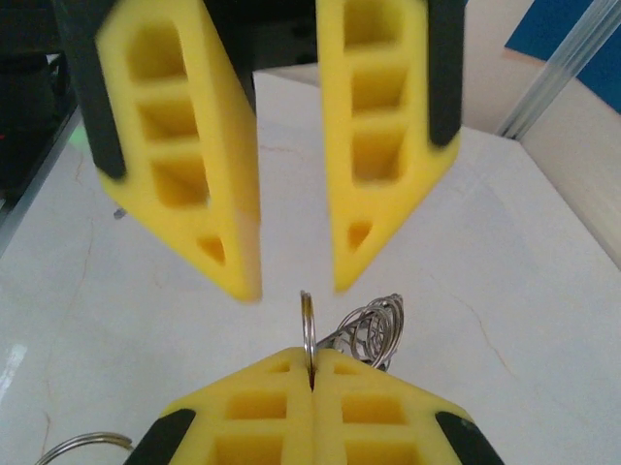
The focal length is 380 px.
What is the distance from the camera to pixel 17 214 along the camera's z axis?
11.78 inches

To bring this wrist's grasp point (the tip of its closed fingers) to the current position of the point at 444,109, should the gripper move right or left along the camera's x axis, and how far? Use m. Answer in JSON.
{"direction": "right", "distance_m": 0.023}

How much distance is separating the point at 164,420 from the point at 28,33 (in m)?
0.337

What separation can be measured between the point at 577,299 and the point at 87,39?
0.541 meters

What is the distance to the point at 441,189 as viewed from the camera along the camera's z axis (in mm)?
526

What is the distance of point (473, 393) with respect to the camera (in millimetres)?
317

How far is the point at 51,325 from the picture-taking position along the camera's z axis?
251 millimetres

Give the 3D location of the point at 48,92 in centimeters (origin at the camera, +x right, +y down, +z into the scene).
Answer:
(-23.7, -12.8, 34.3)

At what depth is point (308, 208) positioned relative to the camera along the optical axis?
41.1 centimetres

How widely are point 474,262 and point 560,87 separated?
0.493m

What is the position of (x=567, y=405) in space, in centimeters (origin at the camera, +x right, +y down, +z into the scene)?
(23.3, 15.6, 33.9)

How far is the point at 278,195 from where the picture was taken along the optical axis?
1.349ft

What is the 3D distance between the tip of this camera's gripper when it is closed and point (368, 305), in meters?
0.251

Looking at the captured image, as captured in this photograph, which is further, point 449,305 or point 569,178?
point 569,178

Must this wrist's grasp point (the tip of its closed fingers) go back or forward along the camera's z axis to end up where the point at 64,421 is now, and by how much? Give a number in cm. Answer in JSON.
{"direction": "forward", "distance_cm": 12.4}

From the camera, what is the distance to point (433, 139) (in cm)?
7.1

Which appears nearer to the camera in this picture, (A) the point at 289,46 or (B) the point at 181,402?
(B) the point at 181,402

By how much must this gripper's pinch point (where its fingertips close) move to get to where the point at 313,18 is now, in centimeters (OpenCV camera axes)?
(0.0, -9.3, 1.1)

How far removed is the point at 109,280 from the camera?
285mm

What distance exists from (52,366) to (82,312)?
40 millimetres

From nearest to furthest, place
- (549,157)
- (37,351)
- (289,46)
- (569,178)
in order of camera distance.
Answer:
(289,46), (37,351), (569,178), (549,157)

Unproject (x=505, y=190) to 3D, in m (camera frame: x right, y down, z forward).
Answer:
(0.302, -0.065, 0.583)

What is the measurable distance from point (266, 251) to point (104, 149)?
28.2cm

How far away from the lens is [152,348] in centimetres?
26.1

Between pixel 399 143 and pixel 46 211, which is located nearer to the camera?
pixel 399 143

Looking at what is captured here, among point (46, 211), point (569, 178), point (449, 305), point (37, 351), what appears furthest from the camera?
point (569, 178)

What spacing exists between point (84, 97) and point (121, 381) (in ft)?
0.733
